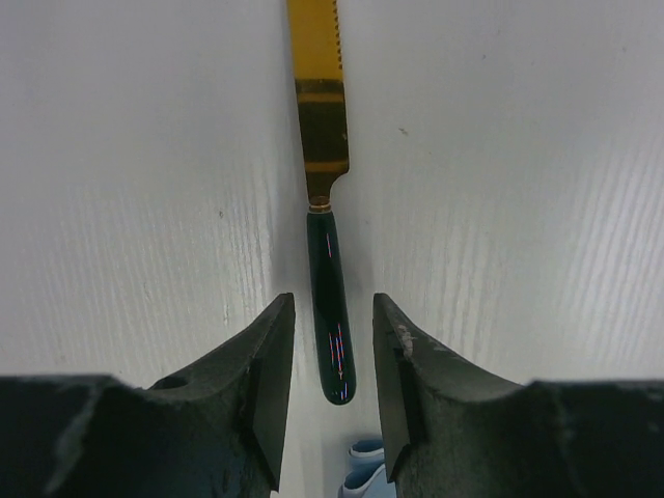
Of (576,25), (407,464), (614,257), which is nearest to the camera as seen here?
(407,464)

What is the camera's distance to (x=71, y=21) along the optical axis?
0.419 ft

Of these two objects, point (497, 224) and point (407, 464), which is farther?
point (497, 224)

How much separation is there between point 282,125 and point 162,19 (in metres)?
0.049

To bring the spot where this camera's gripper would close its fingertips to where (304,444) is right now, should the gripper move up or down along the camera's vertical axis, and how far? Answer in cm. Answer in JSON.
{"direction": "down", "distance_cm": 6.9}

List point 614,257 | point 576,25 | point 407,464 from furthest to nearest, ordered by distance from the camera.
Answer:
1. point 614,257
2. point 576,25
3. point 407,464

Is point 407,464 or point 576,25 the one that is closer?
point 407,464

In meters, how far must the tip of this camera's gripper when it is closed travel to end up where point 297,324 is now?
0.022

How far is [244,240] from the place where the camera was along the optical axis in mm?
151

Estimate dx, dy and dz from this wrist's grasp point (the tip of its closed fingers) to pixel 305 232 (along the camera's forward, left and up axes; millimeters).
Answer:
(0, 10, 25)

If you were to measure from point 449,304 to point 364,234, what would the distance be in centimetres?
4.4

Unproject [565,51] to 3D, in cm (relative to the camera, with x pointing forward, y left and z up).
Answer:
(13.0, -7.4, 6.4)

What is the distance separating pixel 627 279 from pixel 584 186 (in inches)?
1.70

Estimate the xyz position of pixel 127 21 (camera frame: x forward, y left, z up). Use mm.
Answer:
(128, 67, 72)

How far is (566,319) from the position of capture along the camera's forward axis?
0.160 metres

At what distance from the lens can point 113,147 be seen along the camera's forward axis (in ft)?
0.460

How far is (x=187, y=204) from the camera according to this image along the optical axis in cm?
14.6

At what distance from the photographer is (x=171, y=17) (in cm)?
12.7

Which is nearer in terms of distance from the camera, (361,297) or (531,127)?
(531,127)

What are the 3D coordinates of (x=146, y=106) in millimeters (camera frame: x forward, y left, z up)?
(136, 65, 48)

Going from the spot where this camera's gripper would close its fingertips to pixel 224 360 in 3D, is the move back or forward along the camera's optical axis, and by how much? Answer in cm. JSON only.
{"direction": "back", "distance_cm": 6.3}

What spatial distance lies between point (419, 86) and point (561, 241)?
7.8 cm

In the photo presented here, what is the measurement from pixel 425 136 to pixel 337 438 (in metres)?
0.133

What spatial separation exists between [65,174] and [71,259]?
0.107 feet

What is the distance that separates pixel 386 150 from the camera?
14.0 cm

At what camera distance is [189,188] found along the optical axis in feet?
0.474

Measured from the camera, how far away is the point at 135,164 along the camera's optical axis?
0.142 metres
